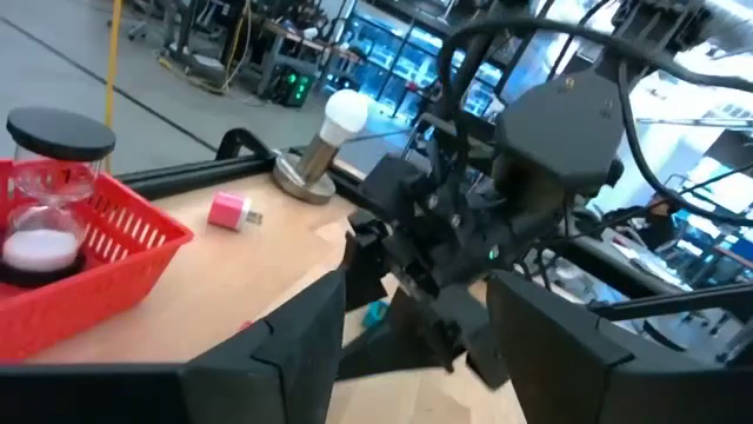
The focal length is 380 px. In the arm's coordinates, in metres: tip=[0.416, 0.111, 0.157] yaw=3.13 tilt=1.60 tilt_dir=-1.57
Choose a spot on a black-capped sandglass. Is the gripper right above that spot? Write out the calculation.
Black-capped sandglass: at (42, 187)
Where the gripper would land: below the picture
Gap right in the picture ≈ -0.177 m
Gap up in the picture ≈ 0.101 m
Picture right, in the arm's axes = (cos(yaw), sin(yaw)) = (cos(3.13), sin(3.13)) = (-1.000, 0.012)
Picture up, in the arm's axes = (-sin(yaw), cos(yaw)) = (-0.012, -1.000)
Move = gap right × picture right + gap up × picture up = -0.177 × (-1.000, 0.012) + 0.101 × (-0.012, -1.000) = (0.176, -0.103) m
New position = tip + move = (0.416, 0.111) + (0.176, -0.103) = (0.592, 0.008) m
Distance to move = √(0.176² + (-0.103)²) = 0.204 m
Lined up (within 0.02 m)? 0.204 ≥ 0.02, so no
